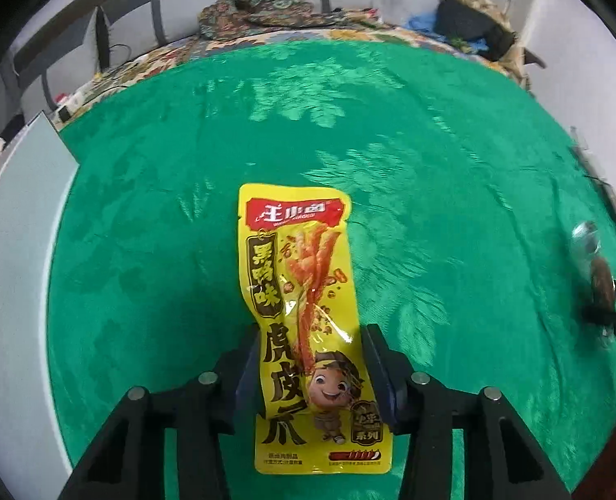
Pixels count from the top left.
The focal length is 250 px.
The spot at pixel (258, 254) lies at roughly 121 mm from the camera.
Relative to the camera, the green cloth at (433, 169) sits at a depth of 175 mm.
Ranking the yellow snack packet at (302, 312) and the spot at pixel (158, 214) by depth, the farther comes out as the spot at pixel (158, 214).
Relative to the camera, the spot at pixel (268, 126) sits at a depth of 196 mm.
The camera is separated from the spot at pixel (215, 227) by 150 mm.
